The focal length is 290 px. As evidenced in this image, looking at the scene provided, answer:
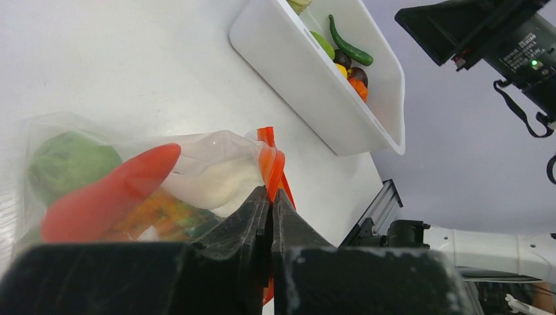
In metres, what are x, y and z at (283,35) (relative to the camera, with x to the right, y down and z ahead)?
(0.003, -0.191, 0.433)

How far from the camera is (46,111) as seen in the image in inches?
11.34

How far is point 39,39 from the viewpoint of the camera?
0.983 ft

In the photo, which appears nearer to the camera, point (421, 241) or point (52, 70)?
point (52, 70)

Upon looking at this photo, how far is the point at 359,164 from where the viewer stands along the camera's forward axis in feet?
2.45

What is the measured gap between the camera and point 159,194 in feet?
0.91

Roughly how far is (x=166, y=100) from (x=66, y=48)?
11.9 cm

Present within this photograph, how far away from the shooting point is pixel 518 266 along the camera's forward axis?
454 millimetres

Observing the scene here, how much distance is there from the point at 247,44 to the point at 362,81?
0.35 meters

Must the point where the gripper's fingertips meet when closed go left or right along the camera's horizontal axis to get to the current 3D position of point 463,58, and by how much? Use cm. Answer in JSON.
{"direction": "right", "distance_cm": 20.1}

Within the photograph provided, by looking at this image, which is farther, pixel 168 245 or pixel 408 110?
pixel 408 110

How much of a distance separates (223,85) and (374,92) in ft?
1.44

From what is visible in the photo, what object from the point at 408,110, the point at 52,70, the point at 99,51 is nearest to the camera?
the point at 52,70

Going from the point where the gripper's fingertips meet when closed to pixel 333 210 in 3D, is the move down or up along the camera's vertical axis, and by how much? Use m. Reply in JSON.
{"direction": "down", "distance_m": 0.089}

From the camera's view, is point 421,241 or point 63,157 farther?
point 421,241

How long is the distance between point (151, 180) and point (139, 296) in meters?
0.27

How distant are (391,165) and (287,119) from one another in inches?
17.15

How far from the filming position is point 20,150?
0.27 metres

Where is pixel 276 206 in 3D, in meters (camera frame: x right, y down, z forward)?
(-0.002, 0.019, 0.116)

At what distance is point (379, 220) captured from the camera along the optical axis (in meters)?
0.74

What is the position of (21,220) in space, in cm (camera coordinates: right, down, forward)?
(-23.4, 5.3, 25.4)

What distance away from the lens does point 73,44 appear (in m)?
0.32

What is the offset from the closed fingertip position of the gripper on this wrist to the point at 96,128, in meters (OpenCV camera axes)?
(-0.204, -0.052, 0.167)

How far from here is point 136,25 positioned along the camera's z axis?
1.260ft

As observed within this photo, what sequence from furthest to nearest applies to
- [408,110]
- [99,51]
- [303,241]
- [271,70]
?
[408,110]
[271,70]
[99,51]
[303,241]

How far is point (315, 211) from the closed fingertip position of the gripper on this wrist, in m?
0.43
